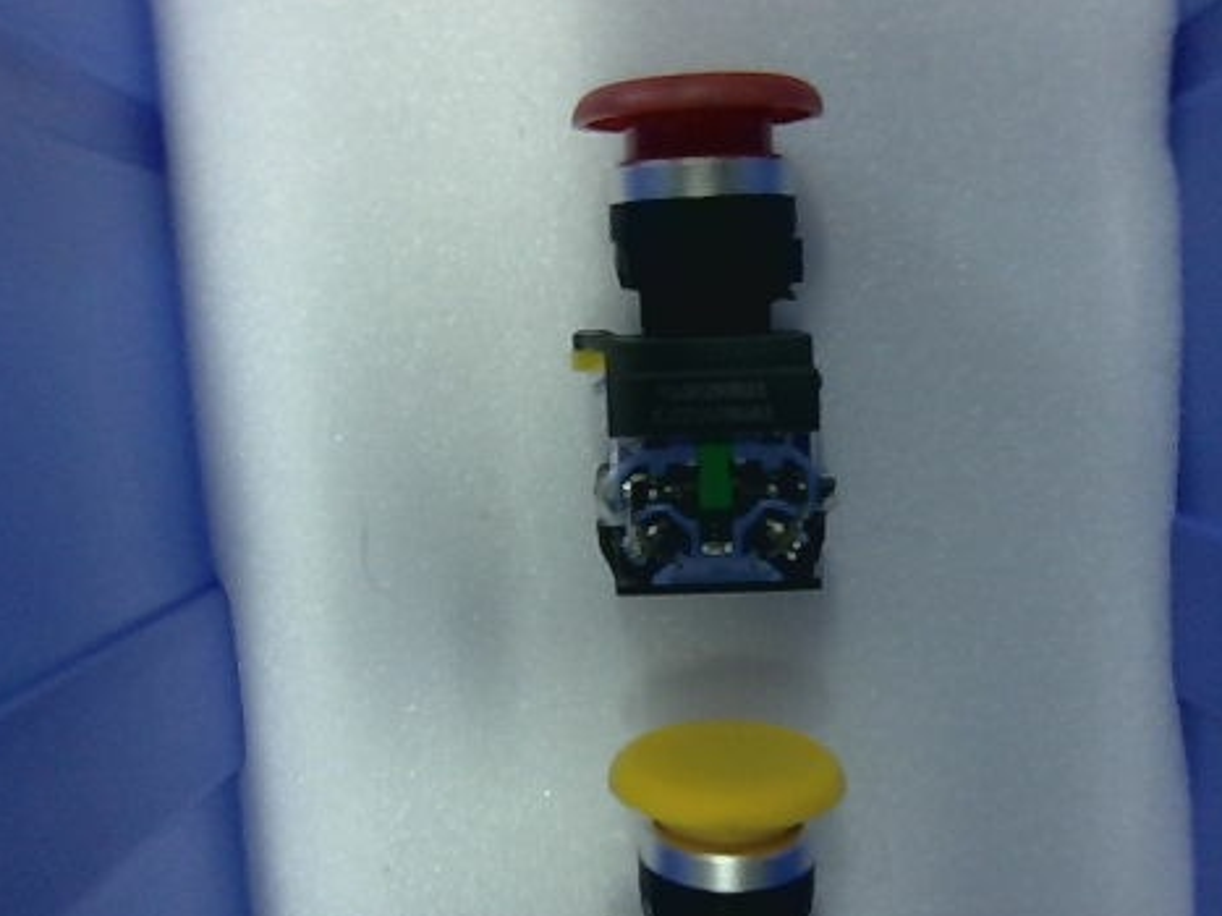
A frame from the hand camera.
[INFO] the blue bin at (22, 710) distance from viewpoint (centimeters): 15.2
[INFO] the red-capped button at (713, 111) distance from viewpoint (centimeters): 17.6
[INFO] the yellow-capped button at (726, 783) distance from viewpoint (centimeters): 19.7
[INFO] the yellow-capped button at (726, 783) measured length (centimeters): 3.9
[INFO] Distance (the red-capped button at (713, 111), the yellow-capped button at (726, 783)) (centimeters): 10.4
